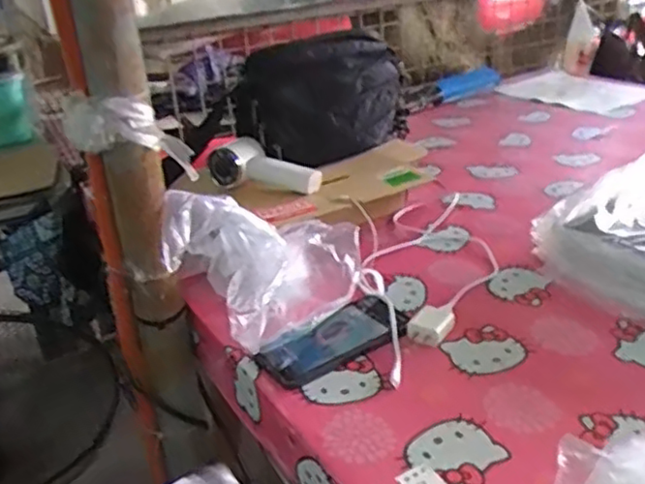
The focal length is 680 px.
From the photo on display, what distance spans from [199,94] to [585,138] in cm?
87.3

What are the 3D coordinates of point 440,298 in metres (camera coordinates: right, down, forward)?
(0.138, 0.067, 0.796)

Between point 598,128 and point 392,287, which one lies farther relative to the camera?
point 598,128

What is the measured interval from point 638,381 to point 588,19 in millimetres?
1377

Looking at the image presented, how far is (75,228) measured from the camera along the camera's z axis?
1.184 m

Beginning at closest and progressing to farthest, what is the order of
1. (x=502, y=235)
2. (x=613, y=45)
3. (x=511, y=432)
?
(x=511, y=432)
(x=502, y=235)
(x=613, y=45)

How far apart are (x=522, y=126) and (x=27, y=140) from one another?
138.5 centimetres

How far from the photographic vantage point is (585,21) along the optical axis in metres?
1.749

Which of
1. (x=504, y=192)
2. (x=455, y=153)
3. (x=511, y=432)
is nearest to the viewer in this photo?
(x=511, y=432)

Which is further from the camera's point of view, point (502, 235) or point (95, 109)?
point (502, 235)

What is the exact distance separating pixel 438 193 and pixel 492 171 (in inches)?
4.71

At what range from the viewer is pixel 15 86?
68.82 inches

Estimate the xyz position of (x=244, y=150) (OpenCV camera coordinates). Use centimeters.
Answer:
(-10.9, -12.8, 94.8)

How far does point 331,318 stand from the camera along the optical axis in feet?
2.422

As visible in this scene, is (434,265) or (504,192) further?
(504,192)

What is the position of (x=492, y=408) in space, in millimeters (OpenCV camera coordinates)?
(155, 151, 615)

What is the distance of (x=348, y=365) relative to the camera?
68.3cm

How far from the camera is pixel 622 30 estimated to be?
1815 mm

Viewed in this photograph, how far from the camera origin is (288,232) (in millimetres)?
825

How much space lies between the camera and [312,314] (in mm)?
742

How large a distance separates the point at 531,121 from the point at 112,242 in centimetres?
89.4

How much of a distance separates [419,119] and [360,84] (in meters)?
0.510

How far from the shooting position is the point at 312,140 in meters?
0.951
